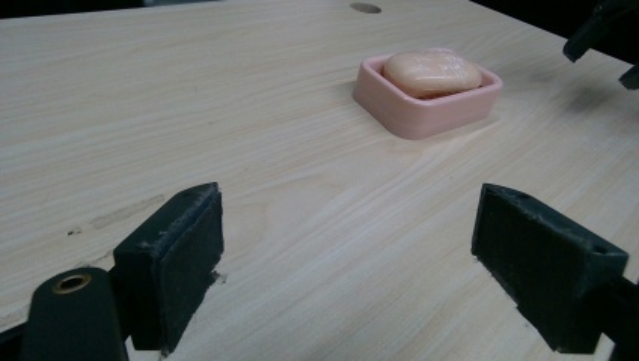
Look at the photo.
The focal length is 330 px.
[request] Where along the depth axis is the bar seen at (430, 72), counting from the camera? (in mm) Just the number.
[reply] 277
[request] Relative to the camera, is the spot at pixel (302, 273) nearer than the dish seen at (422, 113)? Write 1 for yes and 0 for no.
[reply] 1
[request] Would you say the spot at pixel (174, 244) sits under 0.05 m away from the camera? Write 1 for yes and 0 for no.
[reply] 0
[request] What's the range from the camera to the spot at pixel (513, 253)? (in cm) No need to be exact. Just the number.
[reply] 8
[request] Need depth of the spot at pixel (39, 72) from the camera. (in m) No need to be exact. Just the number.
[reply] 0.27
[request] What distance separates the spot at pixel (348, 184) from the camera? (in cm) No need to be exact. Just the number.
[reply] 23
